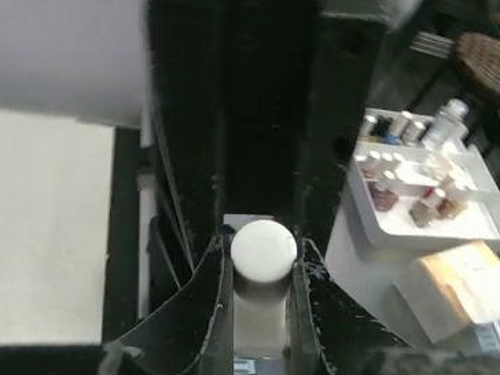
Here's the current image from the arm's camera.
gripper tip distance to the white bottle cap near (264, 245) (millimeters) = 18
